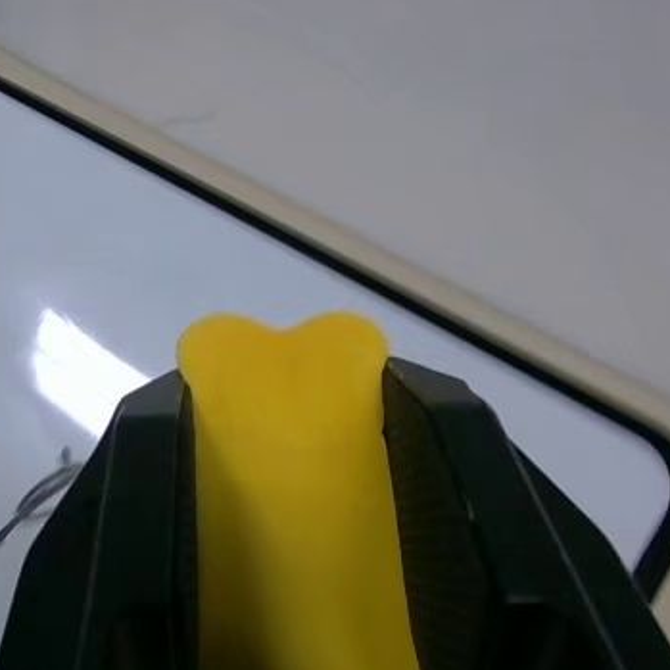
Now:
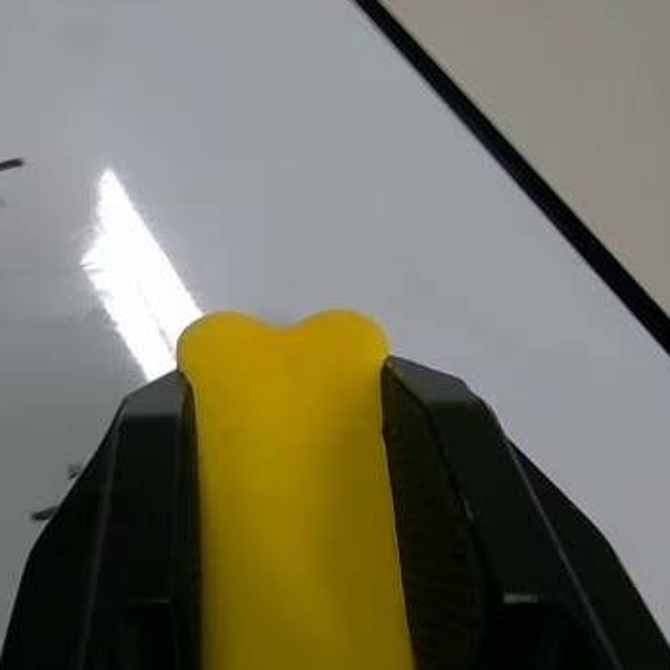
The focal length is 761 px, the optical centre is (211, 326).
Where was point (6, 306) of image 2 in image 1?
out of view
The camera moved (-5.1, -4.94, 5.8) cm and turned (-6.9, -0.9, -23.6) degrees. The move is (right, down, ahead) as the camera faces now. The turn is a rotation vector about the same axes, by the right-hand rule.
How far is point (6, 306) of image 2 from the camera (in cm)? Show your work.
Same point in image 1: out of view, so can't triangulate
Depth ≈ 13.3 cm
